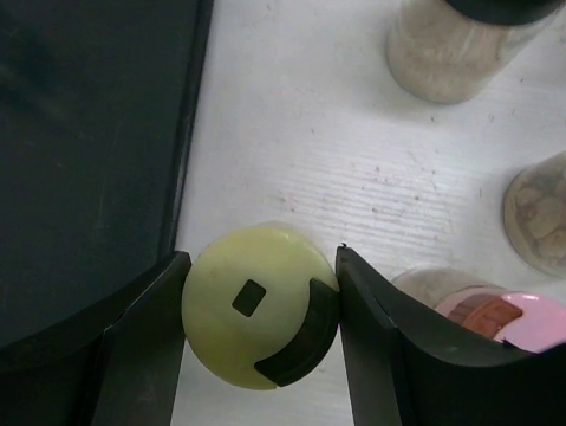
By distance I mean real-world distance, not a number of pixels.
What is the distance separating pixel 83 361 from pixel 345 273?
7.3cm

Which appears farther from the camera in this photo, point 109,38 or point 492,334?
point 109,38

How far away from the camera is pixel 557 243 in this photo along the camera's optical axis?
0.215 meters

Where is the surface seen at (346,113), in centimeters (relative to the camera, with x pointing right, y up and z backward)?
(3.7, 5.8, -26.9)

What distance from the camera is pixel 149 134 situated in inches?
10.65

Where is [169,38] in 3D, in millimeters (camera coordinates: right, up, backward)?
(-69, 106, -278)

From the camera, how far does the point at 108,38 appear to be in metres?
0.279

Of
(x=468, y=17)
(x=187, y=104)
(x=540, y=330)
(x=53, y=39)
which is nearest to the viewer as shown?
(x=540, y=330)

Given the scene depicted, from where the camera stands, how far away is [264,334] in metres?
0.131

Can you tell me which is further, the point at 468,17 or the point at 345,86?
the point at 345,86

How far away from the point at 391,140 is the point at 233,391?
16.4 centimetres

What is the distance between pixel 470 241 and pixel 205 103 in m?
0.171

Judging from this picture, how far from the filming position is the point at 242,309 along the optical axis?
0.133m

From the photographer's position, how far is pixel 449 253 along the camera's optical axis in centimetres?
25.7

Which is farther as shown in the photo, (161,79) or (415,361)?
(161,79)

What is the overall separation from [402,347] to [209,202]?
0.202 metres

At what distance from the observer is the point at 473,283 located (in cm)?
19.3

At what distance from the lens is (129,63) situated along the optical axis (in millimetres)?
277

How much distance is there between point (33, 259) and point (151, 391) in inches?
7.81

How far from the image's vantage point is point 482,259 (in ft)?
0.838

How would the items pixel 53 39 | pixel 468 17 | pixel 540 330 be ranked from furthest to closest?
pixel 53 39
pixel 468 17
pixel 540 330

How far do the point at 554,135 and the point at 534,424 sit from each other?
0.880 ft

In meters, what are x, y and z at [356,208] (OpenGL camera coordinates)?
(0.041, 0.003, -0.262)
